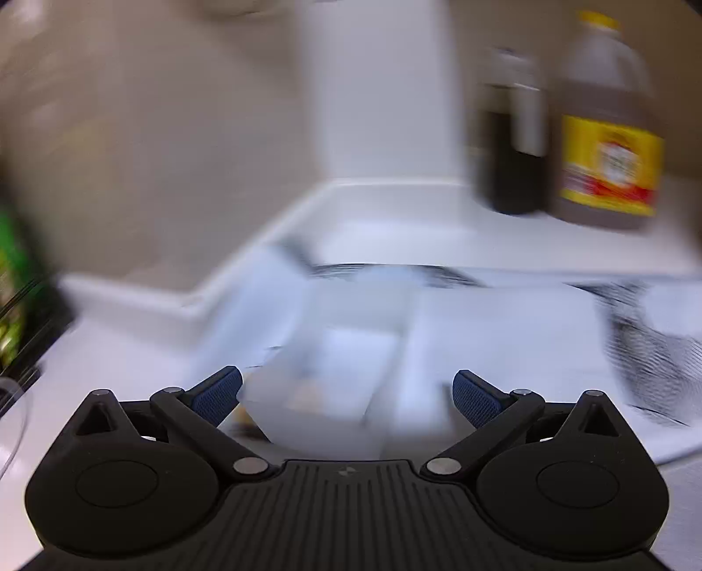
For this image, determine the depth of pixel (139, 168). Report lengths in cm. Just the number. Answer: 16.1
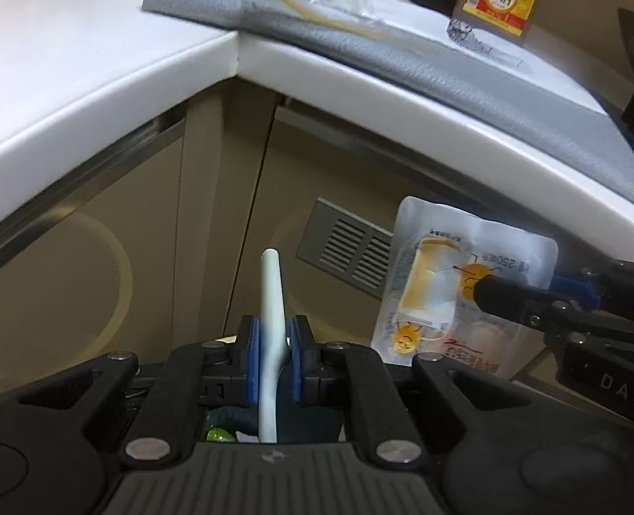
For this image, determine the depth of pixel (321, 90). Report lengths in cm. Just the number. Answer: 31.5
